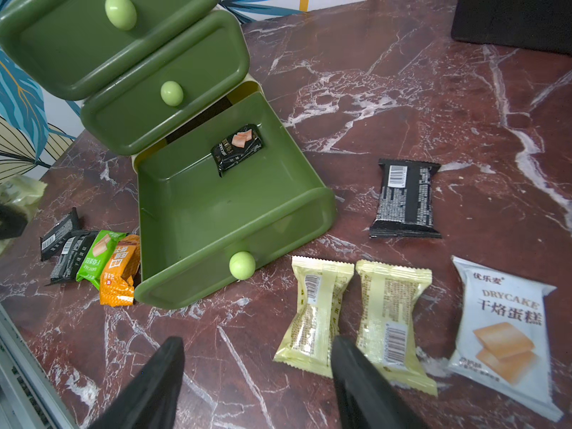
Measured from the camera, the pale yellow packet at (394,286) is 19 cm away.
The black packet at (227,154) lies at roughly 33 cm from the camera.
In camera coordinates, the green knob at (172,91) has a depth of 26 cm.
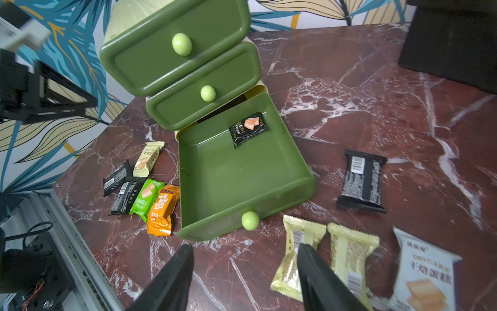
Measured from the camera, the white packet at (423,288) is 17 cm away.
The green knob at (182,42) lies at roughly 22 cm from the camera.
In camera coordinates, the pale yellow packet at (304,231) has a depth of 23 cm.
